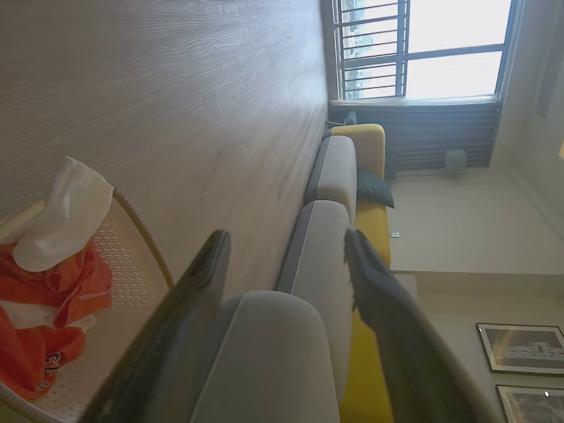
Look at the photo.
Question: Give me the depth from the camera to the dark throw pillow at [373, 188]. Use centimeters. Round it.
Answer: 281 cm

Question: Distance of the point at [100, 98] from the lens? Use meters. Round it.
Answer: 0.53 m

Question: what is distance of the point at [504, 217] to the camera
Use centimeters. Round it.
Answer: 293 cm

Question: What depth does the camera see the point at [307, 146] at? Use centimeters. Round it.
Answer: 229 cm

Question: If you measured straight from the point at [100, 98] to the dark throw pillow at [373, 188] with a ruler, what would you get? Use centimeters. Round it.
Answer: 260 cm

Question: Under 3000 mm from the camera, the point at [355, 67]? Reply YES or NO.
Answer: NO

